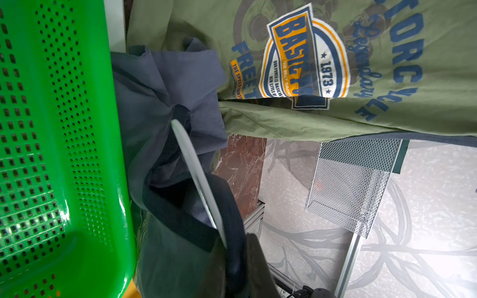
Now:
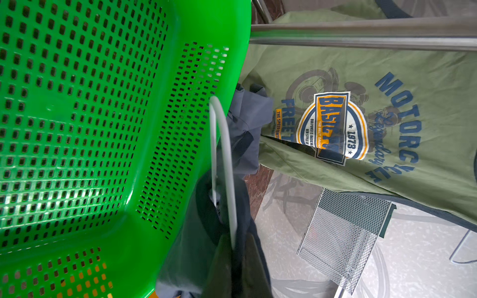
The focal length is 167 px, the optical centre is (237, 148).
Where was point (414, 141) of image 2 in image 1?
[415, 49]
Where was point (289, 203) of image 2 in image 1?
[292, 159]
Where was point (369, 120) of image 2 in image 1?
[346, 37]
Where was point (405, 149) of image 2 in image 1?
[402, 65]
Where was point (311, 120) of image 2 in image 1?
[275, 62]
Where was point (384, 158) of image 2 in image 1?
[374, 86]
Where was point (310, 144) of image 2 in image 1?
[278, 94]
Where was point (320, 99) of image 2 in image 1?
[277, 29]
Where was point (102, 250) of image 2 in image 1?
[57, 277]
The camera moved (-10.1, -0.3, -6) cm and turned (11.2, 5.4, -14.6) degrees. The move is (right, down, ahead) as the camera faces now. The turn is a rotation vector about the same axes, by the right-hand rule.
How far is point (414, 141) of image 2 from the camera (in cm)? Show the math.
Same point in image 1: (415, 49)
Lens distortion: small, but non-square pixels can throw off triangulation
Estimated depth ~ 28.4 cm
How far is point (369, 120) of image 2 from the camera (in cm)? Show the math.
Same point in image 1: (346, 37)
Lens distortion: small, but non-square pixels can throw off triangulation
Estimated depth ~ 30.9 cm
